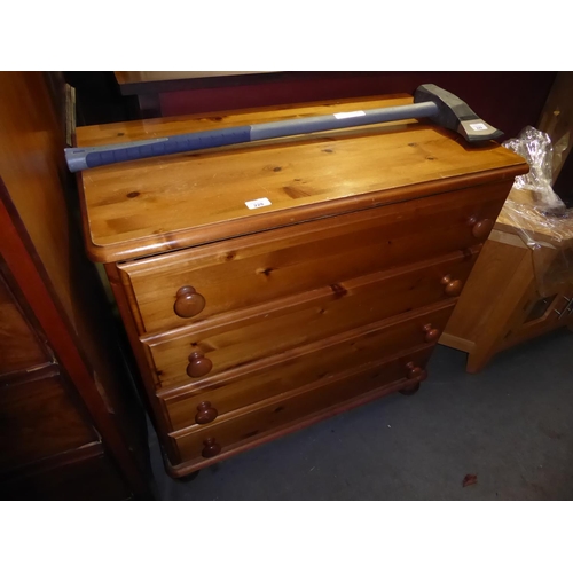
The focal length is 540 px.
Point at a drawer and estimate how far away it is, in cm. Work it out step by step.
Pixel: (304, 258)
Edge pixels: (132, 299), (500, 206)
Size in pixels = sqrt((500 - 132)**2 + (299 - 206)**2) = 380 px
Physical size ~ 69.3 cm
Depth = focal length * physical size / size in pixels = 540 * 69.3 / 380 = 98.5 cm
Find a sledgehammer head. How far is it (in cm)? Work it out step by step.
Pixel: (456, 115)
Edge pixels: (417, 88), (494, 139)
Size in pixels = sqrt((494 - 417)**2 + (139 - 88)**2) = 92 px
Physical size ~ 19.4 cm
Depth = focal length * physical size / size in pixels = 540 * 19.4 / 92 = 113.9 cm
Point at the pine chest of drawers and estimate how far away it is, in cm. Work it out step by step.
Pixel: (287, 268)
Edge pixels: (125, 327), (524, 169)
Size in pixels = sqrt((524 - 125)**2 + (327 - 169)**2) = 429 px
Physical size ~ 82.8 cm
Depth = focal length * physical size / size in pixels = 540 * 82.8 / 429 = 104.2 cm
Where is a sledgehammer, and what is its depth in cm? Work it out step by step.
Pixel: (258, 132)
Edge pixels: (65, 156), (495, 128)
Size in pixels = sqrt((495 - 65)**2 + (156 - 128)**2) = 431 px
Physical size ~ 86.3 cm
Depth = focal length * physical size / size in pixels = 540 * 86.3 / 431 = 108.1 cm
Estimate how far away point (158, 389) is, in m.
1.054
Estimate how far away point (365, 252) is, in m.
1.050
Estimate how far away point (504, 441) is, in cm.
152.0
